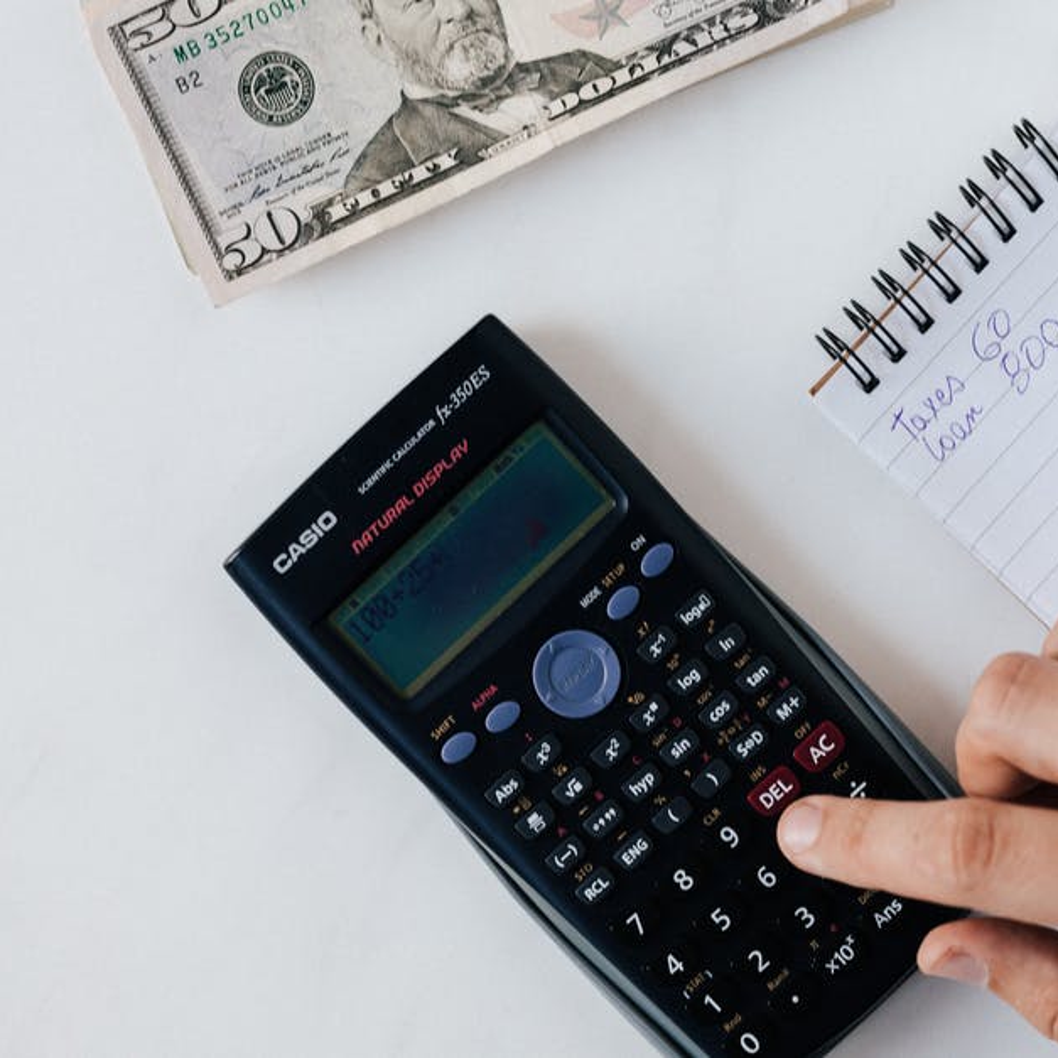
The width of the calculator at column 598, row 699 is 80 mm.
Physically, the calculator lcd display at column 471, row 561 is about 60 mm in length.
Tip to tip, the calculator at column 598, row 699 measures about 159 mm.
